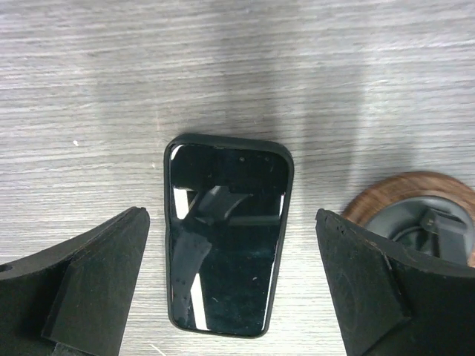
distance from camera to the phone	18.7 cm
